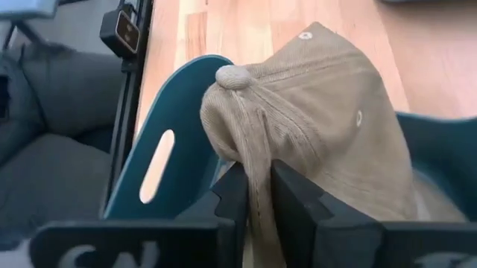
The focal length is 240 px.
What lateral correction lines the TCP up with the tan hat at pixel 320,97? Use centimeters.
Roughly 2.9 cm right.
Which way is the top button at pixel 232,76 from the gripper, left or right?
left
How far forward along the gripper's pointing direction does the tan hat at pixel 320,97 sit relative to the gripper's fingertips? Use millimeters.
Around 17 mm to go.
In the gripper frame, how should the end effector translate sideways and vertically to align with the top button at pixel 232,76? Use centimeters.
Move the gripper 1.2 cm left and 4.2 cm up.
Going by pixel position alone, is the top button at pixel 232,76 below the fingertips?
No.
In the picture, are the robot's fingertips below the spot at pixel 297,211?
No.
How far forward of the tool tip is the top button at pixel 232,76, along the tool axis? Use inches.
0.2 in more.
